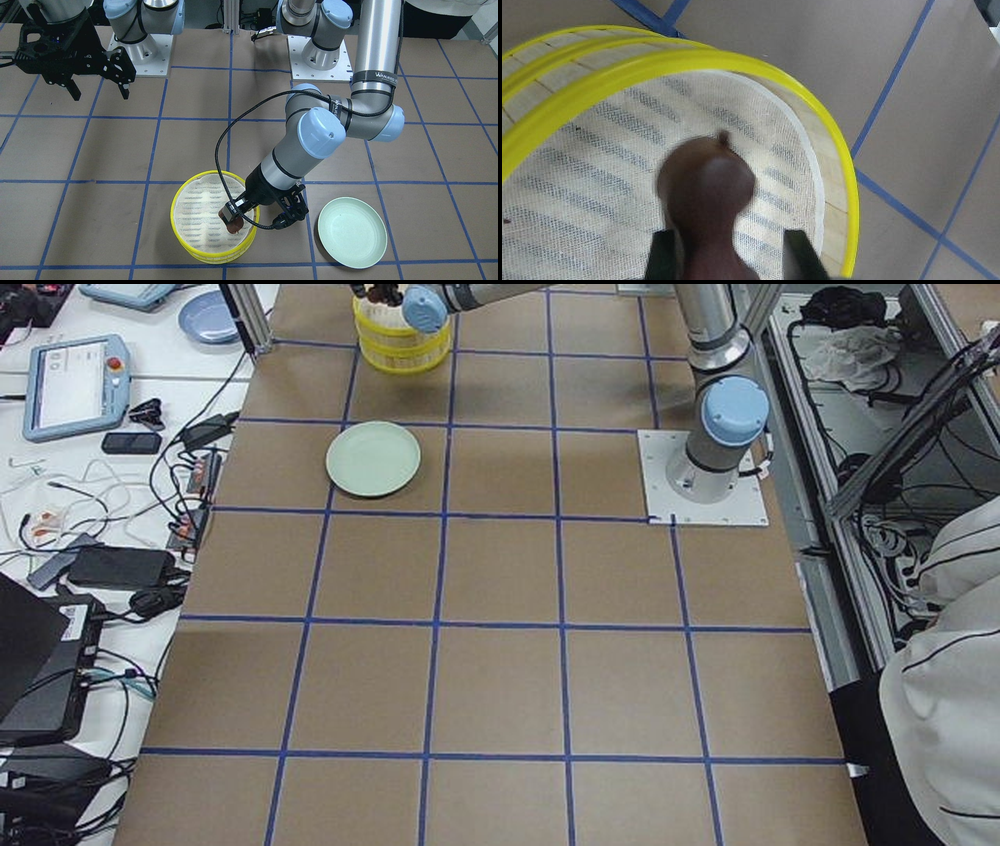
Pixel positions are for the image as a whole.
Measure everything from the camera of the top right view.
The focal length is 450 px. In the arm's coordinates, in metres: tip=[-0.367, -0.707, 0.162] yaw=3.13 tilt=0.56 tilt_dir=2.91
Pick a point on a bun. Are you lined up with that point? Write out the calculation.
Bun: pixel (705, 210)
Going straight down, the gripper lands at: (728, 255)
Gap right in the picture ≈ -0.007 m
Gap up in the picture ≈ 0.018 m
Picture right, in the arm's axes = (cos(yaw), sin(yaw)) = (cos(3.13), sin(3.13)) = (-1.000, 0.012)
Picture up, in the arm's axes = (-sin(yaw), cos(yaw)) = (-0.012, -1.000)
Move = gap right · picture right + gap up · picture up = -0.007 · (-1.000, 0.012) + 0.018 · (-0.012, -1.000) = (0.007, -0.018) m
Goal = tip + move = (-0.367, -0.707) + (0.007, -0.018) = (-0.360, -0.725) m
Length of the move = √(0.007² + (-0.018)²) = 0.019 m
Lined up (within 0.02 m)? 0.019 < 0.02, so yes
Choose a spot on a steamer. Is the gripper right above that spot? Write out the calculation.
Steamer: pixel (624, 70)
Going straight down, the gripper lands at: (728, 255)
Gap right in the picture ≈ -0.020 m
Gap up in the picture ≈ 0.064 m
Picture right, in the arm's axes = (cos(yaw), sin(yaw)) = (cos(3.13), sin(3.13)) = (-1.000, 0.012)
Picture up, in the arm's axes = (-sin(yaw), cos(yaw)) = (-0.012, -1.000)
Move = gap right · picture right + gap up · picture up = -0.020 · (-1.000, 0.012) + 0.064 · (-0.012, -1.000) = (0.019, -0.064) m
Goal = tip + move = (-0.367, -0.707) + (0.019, -0.064) = (-0.348, -0.771) m
Length of the move = √(0.019² + (-0.064)²) = 0.067 m
Lined up (within 0.02 m)? 0.067 ≥ 0.02, so no
